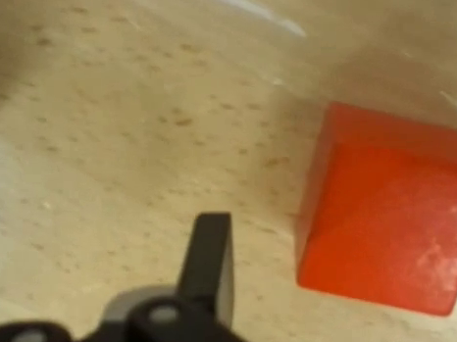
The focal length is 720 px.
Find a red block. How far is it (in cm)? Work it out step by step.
Pixel: (398, 222)
Opposite edges: (376, 303), (419, 120)
Span in the image = √((419 − 376)² + (303 − 120)²) = 188 px
Physical span ≈ 4.3 cm
Distance from the camera = focal length × physical span ÷ span in the image = 720 × 4.3 ÷ 188 = 16.5 cm
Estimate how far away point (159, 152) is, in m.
0.17
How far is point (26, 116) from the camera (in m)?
0.17
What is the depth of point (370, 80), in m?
0.17
